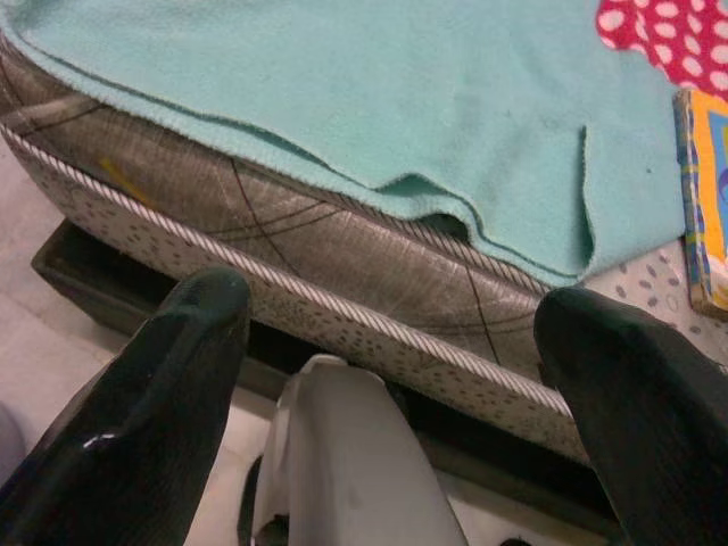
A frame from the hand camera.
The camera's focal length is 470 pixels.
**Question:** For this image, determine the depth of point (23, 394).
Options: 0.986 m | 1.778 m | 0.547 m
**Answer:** 0.547 m

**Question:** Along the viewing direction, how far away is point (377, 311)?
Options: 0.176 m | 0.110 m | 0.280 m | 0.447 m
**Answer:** 0.280 m

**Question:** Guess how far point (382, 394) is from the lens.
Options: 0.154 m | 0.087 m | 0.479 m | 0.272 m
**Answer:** 0.272 m

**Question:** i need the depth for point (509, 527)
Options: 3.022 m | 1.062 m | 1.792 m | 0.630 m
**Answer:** 0.630 m

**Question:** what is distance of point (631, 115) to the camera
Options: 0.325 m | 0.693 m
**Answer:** 0.325 m

